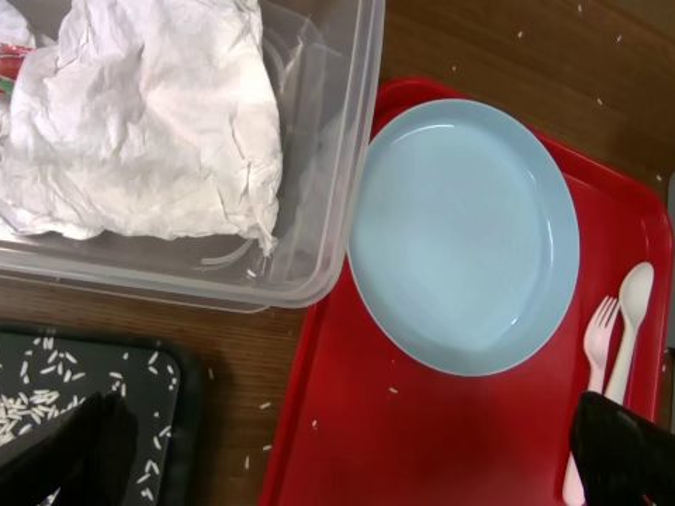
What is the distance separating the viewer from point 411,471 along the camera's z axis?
11.46 inches

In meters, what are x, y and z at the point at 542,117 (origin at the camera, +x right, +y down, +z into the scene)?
(0.164, -0.109, 0.359)

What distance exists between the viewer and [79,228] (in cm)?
22.7

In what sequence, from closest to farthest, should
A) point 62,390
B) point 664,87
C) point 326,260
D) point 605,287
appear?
1. point 326,260
2. point 62,390
3. point 605,287
4. point 664,87

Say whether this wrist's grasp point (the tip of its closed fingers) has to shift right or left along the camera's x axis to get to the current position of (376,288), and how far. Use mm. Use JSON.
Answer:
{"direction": "right", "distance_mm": 22}

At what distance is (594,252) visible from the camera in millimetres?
360

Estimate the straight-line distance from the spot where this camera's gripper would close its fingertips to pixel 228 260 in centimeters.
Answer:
18.1

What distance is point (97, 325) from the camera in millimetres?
244

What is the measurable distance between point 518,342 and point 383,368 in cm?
10.2

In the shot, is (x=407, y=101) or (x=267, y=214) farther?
(x=407, y=101)

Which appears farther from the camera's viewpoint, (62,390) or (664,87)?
(664,87)

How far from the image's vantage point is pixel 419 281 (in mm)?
304

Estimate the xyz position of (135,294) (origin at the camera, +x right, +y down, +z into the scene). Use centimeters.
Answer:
(-10.9, 2.2, 25.0)

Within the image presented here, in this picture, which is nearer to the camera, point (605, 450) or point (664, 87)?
point (605, 450)

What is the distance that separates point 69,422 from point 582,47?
17.66 inches

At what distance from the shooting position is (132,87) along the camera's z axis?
0.232 m

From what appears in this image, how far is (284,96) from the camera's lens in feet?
0.924

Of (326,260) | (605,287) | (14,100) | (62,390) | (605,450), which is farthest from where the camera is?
(605,287)

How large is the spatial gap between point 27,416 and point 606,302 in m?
0.389

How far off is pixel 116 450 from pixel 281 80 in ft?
0.789

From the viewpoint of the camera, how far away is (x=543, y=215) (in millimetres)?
336

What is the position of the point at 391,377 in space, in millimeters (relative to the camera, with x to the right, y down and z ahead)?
(35, 80, 292)

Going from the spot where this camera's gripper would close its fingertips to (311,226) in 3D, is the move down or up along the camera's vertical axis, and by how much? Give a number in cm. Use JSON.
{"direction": "up", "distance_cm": 4.6}

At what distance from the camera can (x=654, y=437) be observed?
0.070 m

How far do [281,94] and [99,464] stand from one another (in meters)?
0.239

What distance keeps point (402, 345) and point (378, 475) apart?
8.3cm

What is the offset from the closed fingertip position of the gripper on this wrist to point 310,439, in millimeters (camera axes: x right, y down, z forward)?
(-19, 77, 176)
